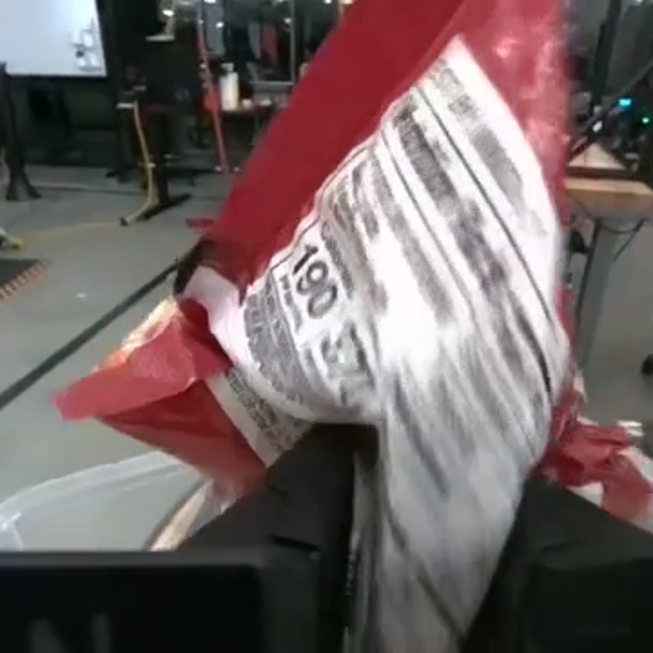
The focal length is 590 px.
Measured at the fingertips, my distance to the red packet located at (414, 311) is 3.6 centimeters.
